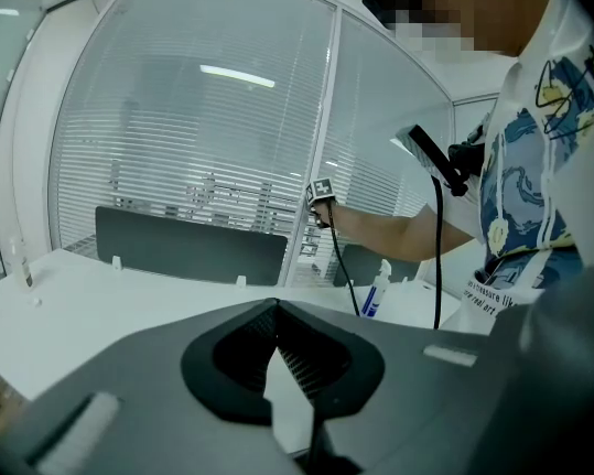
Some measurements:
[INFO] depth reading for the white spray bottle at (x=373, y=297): 0.658 m
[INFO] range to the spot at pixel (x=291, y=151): 0.626 m
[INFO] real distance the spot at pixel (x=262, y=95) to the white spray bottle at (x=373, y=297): 0.934 m
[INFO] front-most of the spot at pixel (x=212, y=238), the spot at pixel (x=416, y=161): the spot at pixel (x=212, y=238)
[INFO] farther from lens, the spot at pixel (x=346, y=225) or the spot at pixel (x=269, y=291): the spot at pixel (x=269, y=291)
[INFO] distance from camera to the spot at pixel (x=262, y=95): 0.515 m
